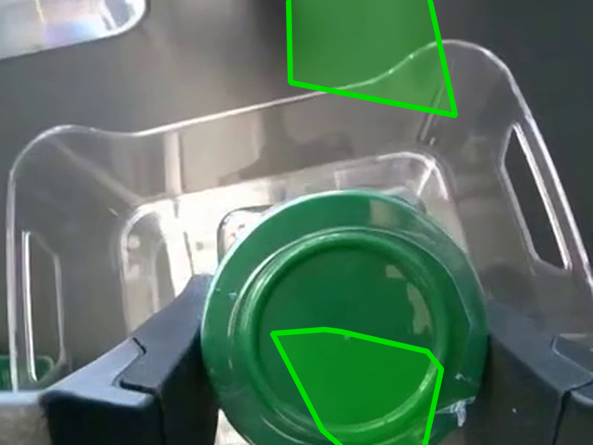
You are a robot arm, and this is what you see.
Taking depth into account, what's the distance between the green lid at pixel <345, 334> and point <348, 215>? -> about 0.7 inches
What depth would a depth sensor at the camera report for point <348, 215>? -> about 3.1 inches
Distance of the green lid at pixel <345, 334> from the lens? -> about 3.0 inches
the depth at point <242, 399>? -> about 3.0 inches
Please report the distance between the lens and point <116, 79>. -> about 14.5 inches
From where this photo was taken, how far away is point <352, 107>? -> about 10.8 inches
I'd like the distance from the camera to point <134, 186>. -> about 12.3 inches
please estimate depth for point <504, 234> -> about 10.4 inches
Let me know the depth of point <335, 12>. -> about 14.6 inches
